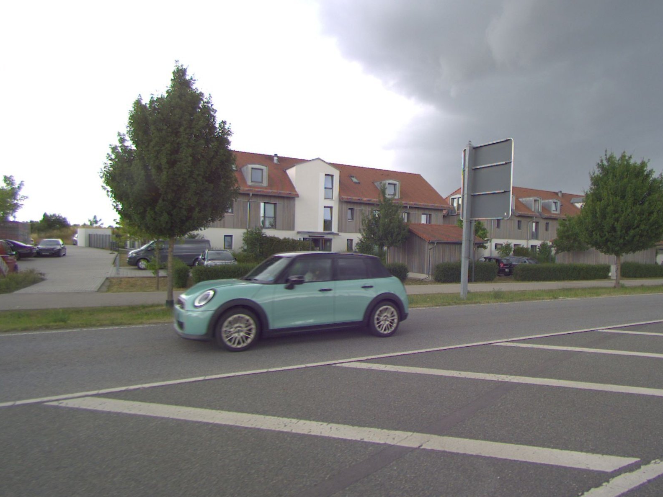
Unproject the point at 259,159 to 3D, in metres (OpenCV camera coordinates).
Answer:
(-6.79, -8.08, 39.45)

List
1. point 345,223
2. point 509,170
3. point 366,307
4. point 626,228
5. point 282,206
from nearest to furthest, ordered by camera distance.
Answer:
1. point 366,307
2. point 509,170
3. point 626,228
4. point 282,206
5. point 345,223

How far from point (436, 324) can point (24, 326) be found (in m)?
7.59

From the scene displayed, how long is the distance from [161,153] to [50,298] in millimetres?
6589

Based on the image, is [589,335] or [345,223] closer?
[589,335]

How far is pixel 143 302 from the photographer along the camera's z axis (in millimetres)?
13320

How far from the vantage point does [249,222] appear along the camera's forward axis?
116ft

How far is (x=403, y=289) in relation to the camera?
7.37 m

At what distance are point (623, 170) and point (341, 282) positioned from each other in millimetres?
23703

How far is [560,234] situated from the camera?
35.8 m

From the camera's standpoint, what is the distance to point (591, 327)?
7.89 metres

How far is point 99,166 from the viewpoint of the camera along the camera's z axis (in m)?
11.6

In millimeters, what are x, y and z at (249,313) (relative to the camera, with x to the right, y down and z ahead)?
(-1228, 939, 6281)

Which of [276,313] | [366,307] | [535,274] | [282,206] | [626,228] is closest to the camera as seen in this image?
[276,313]

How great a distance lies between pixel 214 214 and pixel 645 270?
127ft

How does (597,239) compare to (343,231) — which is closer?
(597,239)

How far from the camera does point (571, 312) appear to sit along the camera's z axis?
9.77 m

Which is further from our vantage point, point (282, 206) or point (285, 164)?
point (285, 164)

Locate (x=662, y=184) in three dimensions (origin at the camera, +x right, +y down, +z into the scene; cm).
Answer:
(1759, -329, 2086)

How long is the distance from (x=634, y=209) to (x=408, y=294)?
790 inches

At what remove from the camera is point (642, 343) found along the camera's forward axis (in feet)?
21.7

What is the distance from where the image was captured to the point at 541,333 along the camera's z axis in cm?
730

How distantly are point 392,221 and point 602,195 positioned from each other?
12.1 metres
